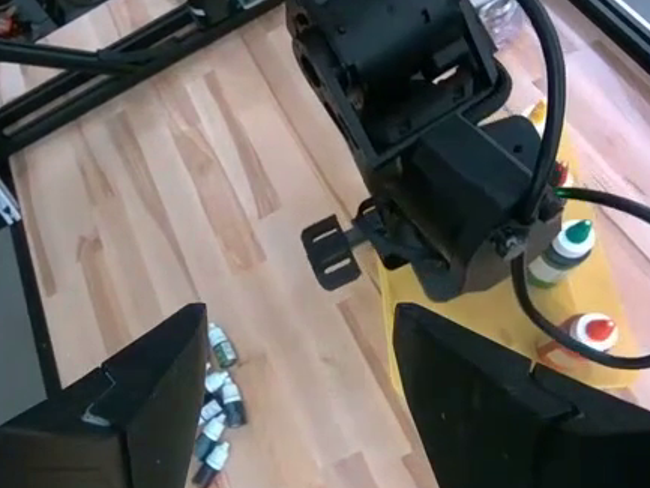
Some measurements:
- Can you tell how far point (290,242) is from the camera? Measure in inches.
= 21.3
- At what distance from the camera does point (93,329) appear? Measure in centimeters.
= 53.5
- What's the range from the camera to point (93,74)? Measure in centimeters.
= 65.4
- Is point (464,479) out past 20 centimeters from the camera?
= No
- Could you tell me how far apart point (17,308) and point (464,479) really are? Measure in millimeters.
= 1749
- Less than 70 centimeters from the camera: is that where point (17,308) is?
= No
